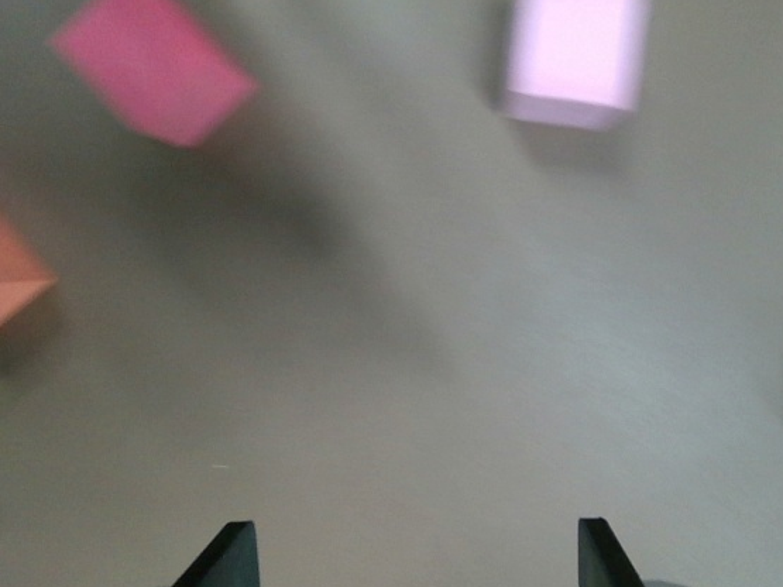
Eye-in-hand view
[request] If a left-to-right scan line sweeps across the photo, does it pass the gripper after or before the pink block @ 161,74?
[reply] after
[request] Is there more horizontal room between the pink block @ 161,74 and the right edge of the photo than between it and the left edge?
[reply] yes
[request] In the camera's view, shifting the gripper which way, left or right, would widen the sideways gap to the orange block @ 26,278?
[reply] right
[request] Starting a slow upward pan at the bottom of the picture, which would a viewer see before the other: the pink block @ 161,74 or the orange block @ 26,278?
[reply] the orange block
